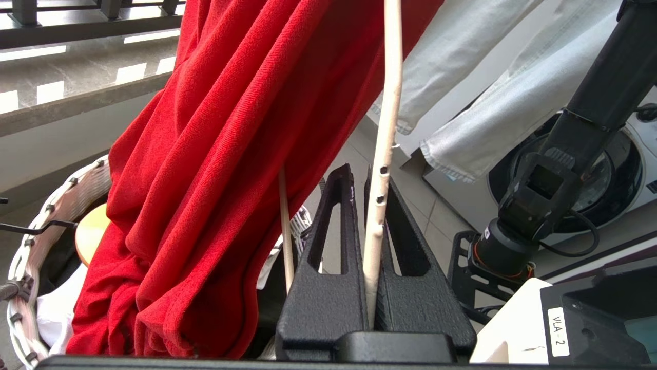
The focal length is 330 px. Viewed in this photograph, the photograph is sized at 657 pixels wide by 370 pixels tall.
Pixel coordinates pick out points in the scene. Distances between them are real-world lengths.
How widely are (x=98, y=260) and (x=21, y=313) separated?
7.8 centimetres

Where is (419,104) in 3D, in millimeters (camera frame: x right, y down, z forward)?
(196, -182, 717)

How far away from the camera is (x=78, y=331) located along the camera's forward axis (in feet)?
1.04

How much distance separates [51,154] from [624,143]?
155.9 cm

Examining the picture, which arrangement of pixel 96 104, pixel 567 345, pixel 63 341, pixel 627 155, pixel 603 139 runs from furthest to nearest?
1. pixel 627 155
2. pixel 96 104
3. pixel 603 139
4. pixel 63 341
5. pixel 567 345

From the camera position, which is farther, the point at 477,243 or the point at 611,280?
the point at 477,243

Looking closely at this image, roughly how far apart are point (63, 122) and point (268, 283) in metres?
0.43

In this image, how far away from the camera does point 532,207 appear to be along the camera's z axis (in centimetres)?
51.6

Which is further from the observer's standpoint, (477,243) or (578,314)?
(477,243)

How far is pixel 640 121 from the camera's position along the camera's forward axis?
105.0 centimetres

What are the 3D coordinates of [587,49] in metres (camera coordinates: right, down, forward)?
(0.411, -0.221, 0.523)

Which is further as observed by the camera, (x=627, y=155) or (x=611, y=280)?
(x=627, y=155)

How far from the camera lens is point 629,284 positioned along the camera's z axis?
9.15 inches

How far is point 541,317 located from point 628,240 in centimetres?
139.1

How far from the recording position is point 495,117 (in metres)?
0.63

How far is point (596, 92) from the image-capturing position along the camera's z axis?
0.42 meters

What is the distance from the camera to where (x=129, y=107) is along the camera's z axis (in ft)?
2.15

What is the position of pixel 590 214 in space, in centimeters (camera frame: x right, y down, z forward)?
(96.9, 9.3, 121.7)

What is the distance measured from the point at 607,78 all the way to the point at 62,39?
78.9cm

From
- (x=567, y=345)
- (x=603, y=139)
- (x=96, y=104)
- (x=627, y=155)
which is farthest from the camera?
(x=627, y=155)

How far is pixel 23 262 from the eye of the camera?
33.3cm

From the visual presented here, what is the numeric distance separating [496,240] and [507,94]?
10.68 inches

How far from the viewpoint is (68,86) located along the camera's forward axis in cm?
52.7
